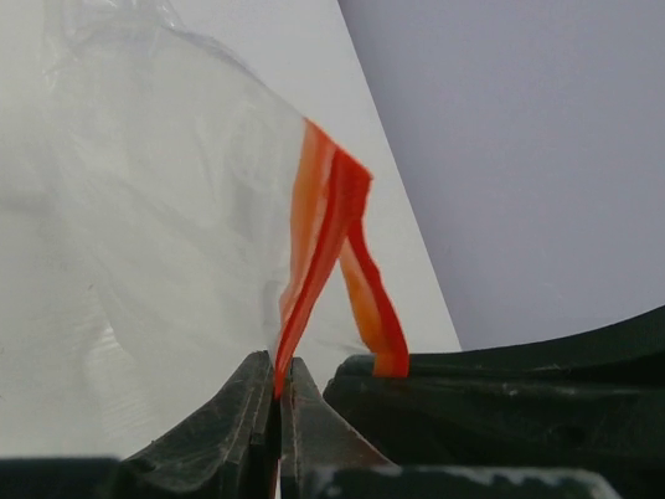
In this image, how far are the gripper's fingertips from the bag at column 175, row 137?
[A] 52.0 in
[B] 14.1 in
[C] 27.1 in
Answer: B
